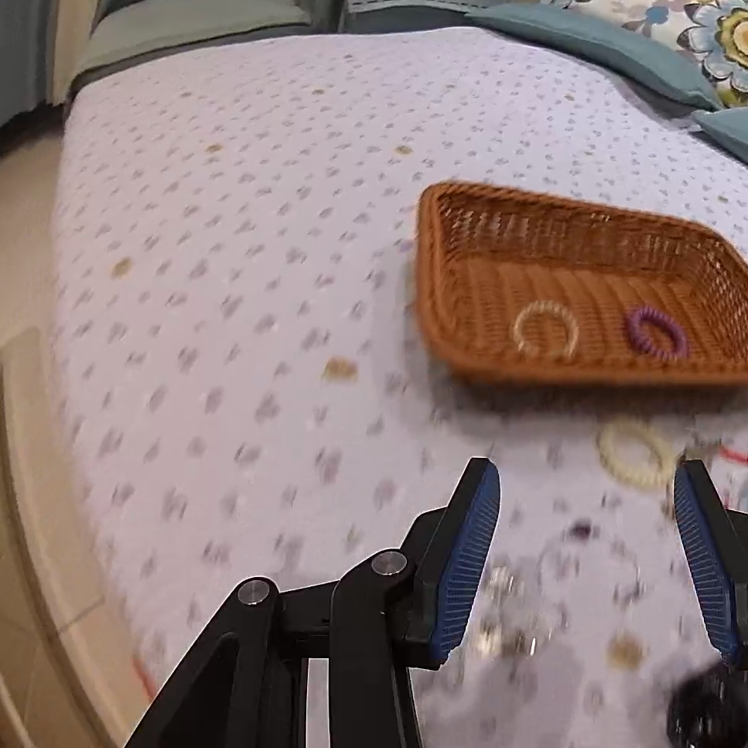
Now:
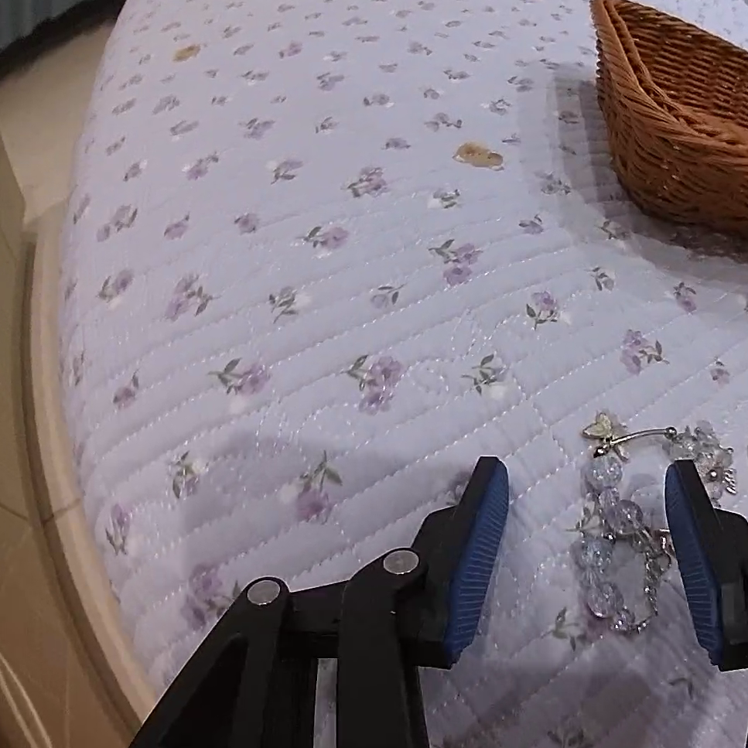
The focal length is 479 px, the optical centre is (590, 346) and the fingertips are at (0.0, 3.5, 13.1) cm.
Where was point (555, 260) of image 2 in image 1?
[390, 455]
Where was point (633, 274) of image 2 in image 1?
[450, 451]
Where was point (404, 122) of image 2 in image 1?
[286, 345]
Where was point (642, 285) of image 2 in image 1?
[456, 459]
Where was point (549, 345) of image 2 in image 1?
[380, 525]
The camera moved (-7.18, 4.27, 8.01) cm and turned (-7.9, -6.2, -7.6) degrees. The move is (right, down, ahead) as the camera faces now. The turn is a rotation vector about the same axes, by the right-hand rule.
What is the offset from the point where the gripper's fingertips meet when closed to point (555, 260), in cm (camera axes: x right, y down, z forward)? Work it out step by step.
Match in image 1: (390, 455)
Lens distortion: too large to triangulate
Depth by eye ≈ 17.6 cm
Right of the camera = (x − centre x) × depth ÷ focal length = (555 − 590) × 17.6 ÷ 479 = -1.3 cm
Down from the camera = (y − centre y) × depth ÷ focal length = (260 − 346) × 17.6 ÷ 479 = -3.2 cm
From the fingertips = (right, down, depth) − fingertips = (-1.3, -3.2, 17.6) − (0.0, 3.5, 13.1) = (-1.3, -6.7, 4.5) cm
Between the fingers? no
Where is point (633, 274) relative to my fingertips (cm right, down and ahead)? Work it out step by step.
Match in image 1: (450, 451)
Lens distortion: too large to triangulate
Depth by eye ≈ 19.0 cm
Right of the camera = (x − centre x) × depth ÷ focal length = (633 − 590) × 19.0 ÷ 479 = 1.7 cm
Down from the camera = (y − centre y) × depth ÷ focal length = (274 − 346) × 19.0 ÷ 479 = -2.9 cm
From the fingertips = (right, down, depth) − fingertips = (1.7, -2.9, 19.0) − (0.0, 3.5, 13.1) = (1.7, -6.4, 5.9) cm
Between the fingers? no
